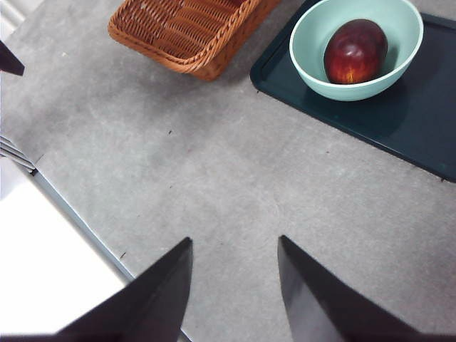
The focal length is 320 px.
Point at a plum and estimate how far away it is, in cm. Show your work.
Pixel: (355, 52)
Endpoints: (325, 52), (385, 52)
Apparent size = 385 − 325 = 60 px
Physical size ≈ 5.5 cm
Depth = focal length × physical size ÷ apparent size = 320 × 5.5 ÷ 60 = 29.3 cm
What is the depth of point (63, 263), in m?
0.38
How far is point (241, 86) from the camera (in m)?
0.40
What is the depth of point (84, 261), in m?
0.37
